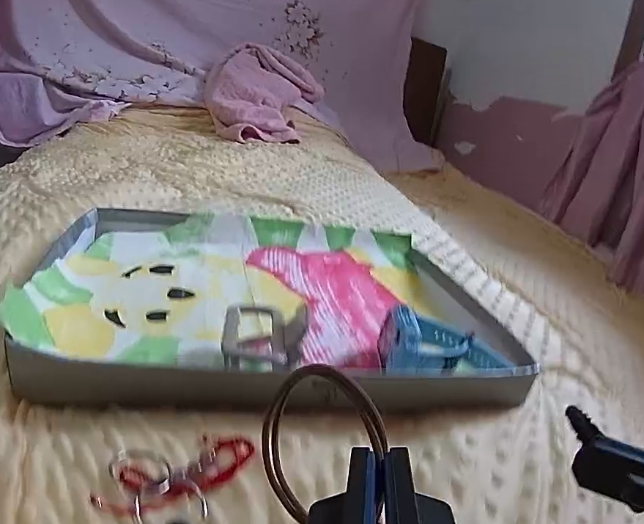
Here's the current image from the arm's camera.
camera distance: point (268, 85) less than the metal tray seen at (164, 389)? no
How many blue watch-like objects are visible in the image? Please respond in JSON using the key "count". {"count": 1}
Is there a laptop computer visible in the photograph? No, there is not.
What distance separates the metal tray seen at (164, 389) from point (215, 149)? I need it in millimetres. around 764 millimeters
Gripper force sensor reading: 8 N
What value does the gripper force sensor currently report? The gripper force sensor reports 8 N.
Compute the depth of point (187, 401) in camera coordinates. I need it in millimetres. around 220 millimeters
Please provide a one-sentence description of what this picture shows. A shallow grey box with a colourful painted interior rests on a cream-coloured bedspread, with a grey object and a blue watch-like object in it, while metal rings, a red cord and dark gripper jaws appear in the foreground.
